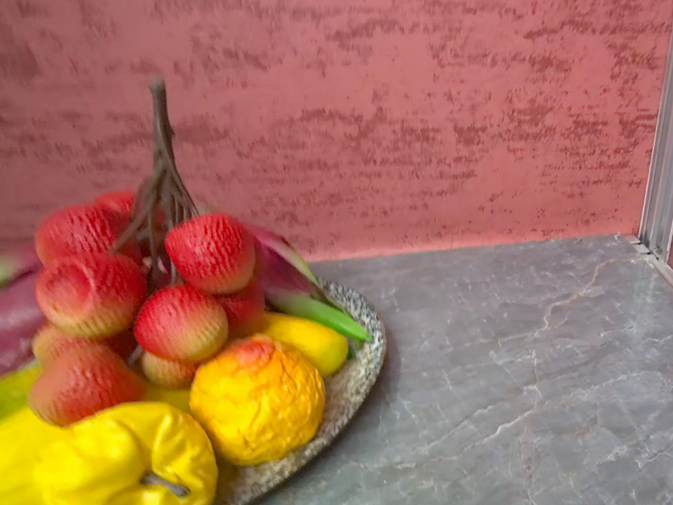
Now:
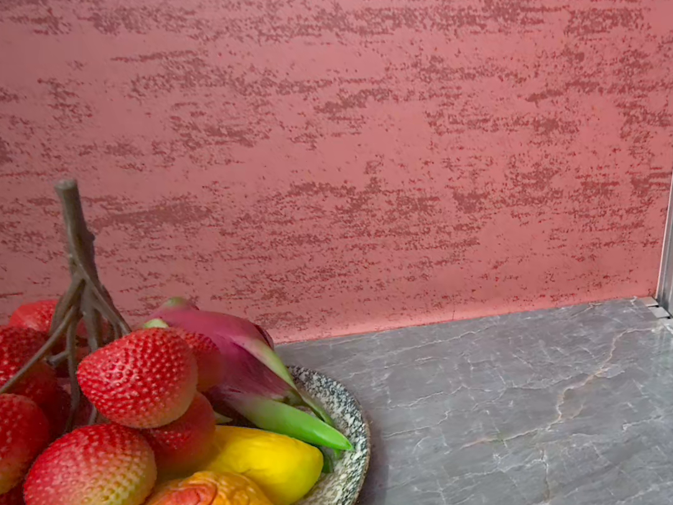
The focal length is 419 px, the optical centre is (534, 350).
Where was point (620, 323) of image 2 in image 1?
[603, 254]
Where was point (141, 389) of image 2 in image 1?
[218, 257]
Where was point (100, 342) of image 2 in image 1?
[175, 223]
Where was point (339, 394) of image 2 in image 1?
[355, 300]
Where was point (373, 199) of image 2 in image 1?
[379, 128]
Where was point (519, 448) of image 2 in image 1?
[511, 347]
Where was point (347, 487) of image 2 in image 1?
[369, 367]
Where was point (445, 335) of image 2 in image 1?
[445, 260]
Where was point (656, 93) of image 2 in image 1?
[645, 36]
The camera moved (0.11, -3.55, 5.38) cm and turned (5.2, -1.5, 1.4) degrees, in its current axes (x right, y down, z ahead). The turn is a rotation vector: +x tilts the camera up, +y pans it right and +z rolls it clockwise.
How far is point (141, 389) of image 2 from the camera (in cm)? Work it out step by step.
In image 1: (218, 257)
Lens distortion: small
With the camera's turn undone = (218, 257) rotated by (-5.2, 1.5, -1.4) degrees = (238, 305)
Disparity in x = 238 - 141 = 97 px
Pixels from centre = 238 - 534 = -296 px
Depth = (focal length * move right - pixels from centre * move ahead) / disparity = (419 * 0.11 - (-296) * 5.38) / 97 = (46.09 - (-1592.48)) / 97 = 1638.57 / 97 = 16.9 cm
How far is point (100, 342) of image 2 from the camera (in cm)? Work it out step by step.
In image 1: (175, 223)
Lens distortion: small, but non-square pixels can throw off triangulation
Estimated depth: about 19.2 cm
